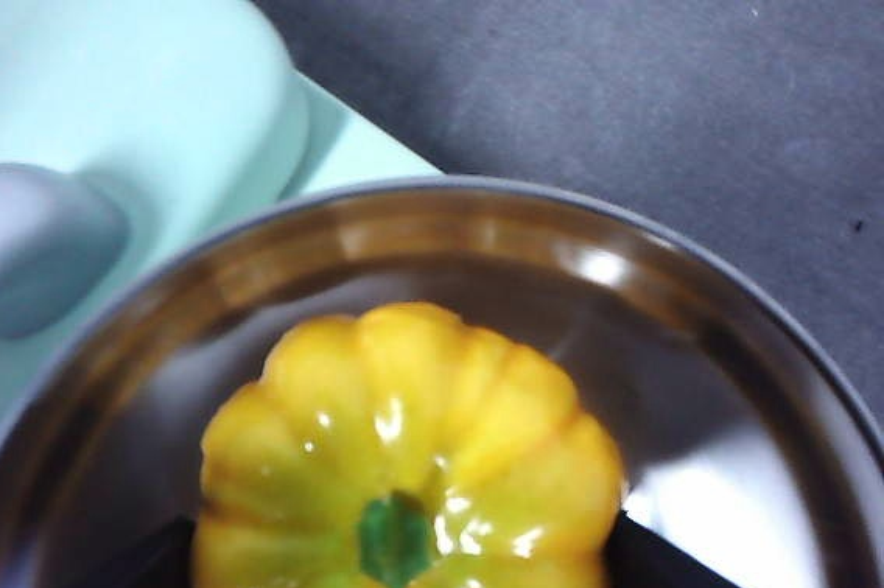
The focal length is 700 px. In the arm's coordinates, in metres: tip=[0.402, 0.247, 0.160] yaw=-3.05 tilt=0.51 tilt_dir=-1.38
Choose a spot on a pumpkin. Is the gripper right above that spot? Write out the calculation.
Pumpkin: pixel (405, 521)
Going straight down, the gripper lands at: (404, 539)
Gap right in the image ≈ 0.000 m
Gap up in the image ≈ 0.005 m
Image right, in the arm's axes = (cos(yaw), sin(yaw)) = (cos(-3.05), sin(-3.05)) = (-0.996, -0.091)
Image up, in the arm's axes = (-sin(yaw), cos(yaw)) = (0.091, -0.996)
Move = gap right · image right + gap up · image up = 0.000 · (-0.996, -0.091) + 0.005 · (0.091, -0.996) = (0.000, -0.005) m
New position = tip + move = (0.402, 0.247) + (0.000, -0.005) = (0.402, 0.242) m
Distance to move = √(0.000² + (-0.005)²) = 0.005 m
Lined up (within 0.02 m)? 0.005 < 0.02, so yes
